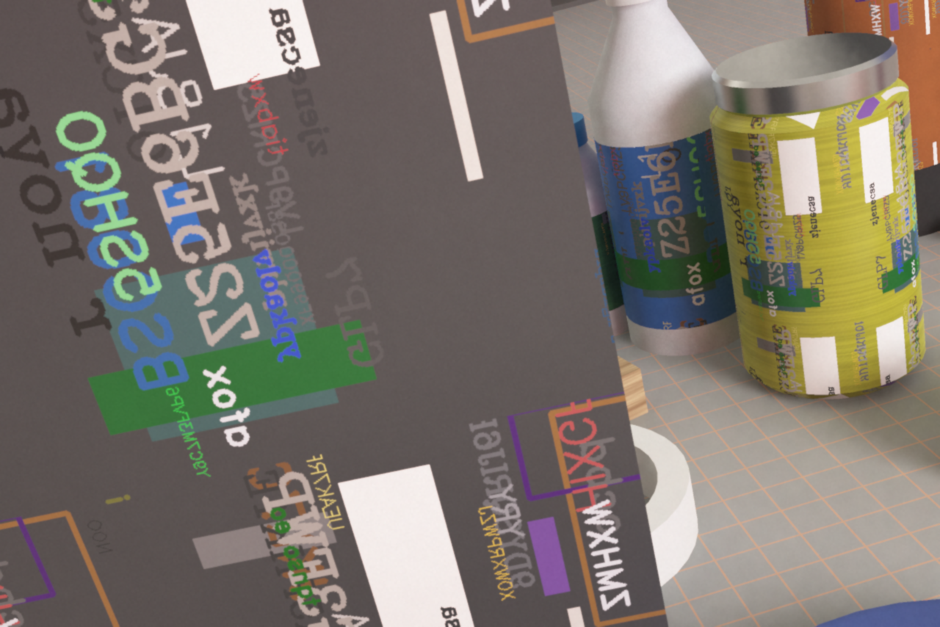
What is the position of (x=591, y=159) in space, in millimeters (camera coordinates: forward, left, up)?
(584, -63, 80)

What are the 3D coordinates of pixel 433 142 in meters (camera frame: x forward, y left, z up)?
(0.259, 0.008, 0.040)

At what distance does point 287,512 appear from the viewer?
0.298 metres

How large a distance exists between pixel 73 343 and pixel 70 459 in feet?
0.109

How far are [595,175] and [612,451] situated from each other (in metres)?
0.309

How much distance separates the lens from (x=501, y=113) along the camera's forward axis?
25.7 centimetres

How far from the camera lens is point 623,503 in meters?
0.300

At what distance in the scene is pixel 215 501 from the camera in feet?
0.973

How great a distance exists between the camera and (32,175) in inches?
10.25

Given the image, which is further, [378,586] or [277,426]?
[378,586]

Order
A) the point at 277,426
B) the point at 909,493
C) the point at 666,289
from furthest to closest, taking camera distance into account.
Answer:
the point at 666,289 → the point at 909,493 → the point at 277,426

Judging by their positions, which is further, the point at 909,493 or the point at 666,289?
the point at 666,289

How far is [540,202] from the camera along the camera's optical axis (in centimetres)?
26.6

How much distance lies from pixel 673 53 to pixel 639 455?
191mm

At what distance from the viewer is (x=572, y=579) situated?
1.014 ft

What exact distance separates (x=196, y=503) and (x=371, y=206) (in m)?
0.095

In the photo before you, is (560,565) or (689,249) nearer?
(560,565)

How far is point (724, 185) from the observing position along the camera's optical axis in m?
0.490

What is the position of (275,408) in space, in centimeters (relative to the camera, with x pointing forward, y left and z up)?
(28.6, 4.9, -2.4)

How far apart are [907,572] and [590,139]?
621 millimetres

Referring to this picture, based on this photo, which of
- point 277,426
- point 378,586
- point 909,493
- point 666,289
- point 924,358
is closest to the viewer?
point 277,426

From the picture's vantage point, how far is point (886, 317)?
0.481 meters

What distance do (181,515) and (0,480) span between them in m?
0.047
